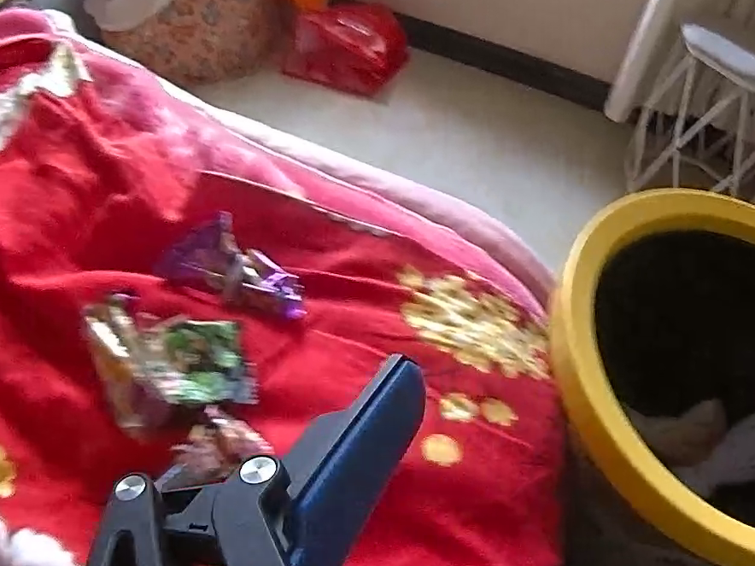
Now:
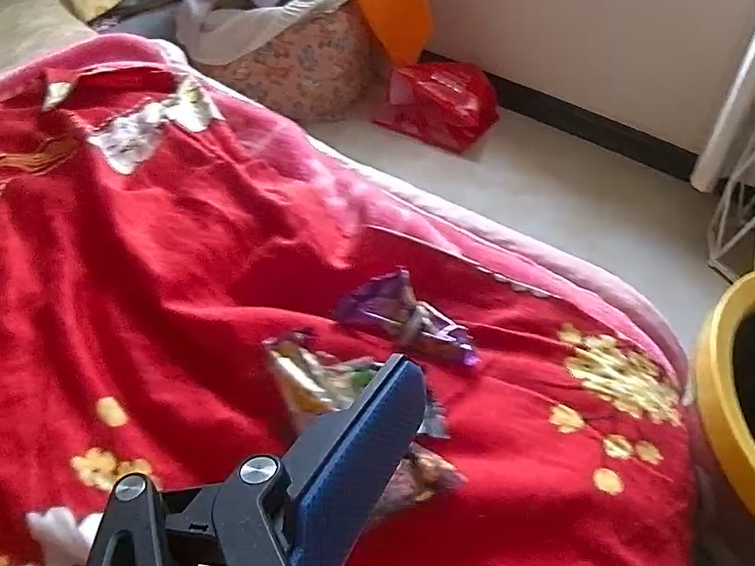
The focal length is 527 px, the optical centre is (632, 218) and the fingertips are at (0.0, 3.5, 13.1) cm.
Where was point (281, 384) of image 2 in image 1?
[93, 351]
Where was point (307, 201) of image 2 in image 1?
[148, 153]
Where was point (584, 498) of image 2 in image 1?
[407, 471]
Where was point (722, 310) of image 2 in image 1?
[583, 238]
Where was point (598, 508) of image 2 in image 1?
[426, 483]
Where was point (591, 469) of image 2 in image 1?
[422, 435]
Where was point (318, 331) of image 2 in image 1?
[141, 291]
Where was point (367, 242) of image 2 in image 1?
[199, 189]
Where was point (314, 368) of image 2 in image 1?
[126, 331]
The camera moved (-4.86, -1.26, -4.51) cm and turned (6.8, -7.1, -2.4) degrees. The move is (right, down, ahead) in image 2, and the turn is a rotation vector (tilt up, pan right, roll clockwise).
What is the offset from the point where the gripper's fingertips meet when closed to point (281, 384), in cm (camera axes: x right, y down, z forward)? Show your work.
In image 1: (93, 351)
Lens distortion: too large to triangulate
Estimated depth ≈ 18.6 cm
Right of the camera ≈ -15.4 cm
Down from the camera ≈ 7.3 cm
Offset = (right, down, depth) - fingertips = (-15.4, 7.3, 18.6) - (0.0, 3.5, 13.1) = (-15.4, 3.8, 5.5) cm
Would the fingertips close on that exact spot? no
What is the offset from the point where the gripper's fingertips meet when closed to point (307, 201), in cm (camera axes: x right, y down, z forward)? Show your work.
In image 1: (148, 153)
Lens distortion: too large to triangulate
Estimated depth ≈ 29.2 cm
Right of the camera ≈ -20.9 cm
Down from the camera ≈ -1.1 cm
Offset = (right, down, depth) - fingertips = (-20.9, -1.1, 29.2) - (0.0, 3.5, 13.1) = (-20.9, -4.6, 16.1) cm
Would the fingertips close on that exact spot? no
